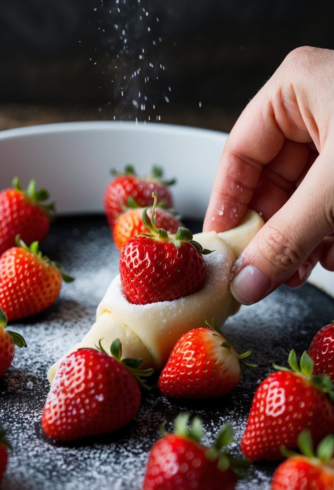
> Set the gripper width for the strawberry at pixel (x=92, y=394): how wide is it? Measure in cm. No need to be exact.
3 cm
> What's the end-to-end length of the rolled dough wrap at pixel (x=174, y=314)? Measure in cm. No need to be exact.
11 cm
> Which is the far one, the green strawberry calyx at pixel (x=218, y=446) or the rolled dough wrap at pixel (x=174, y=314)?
The rolled dough wrap
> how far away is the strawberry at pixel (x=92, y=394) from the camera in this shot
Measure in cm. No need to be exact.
32 cm
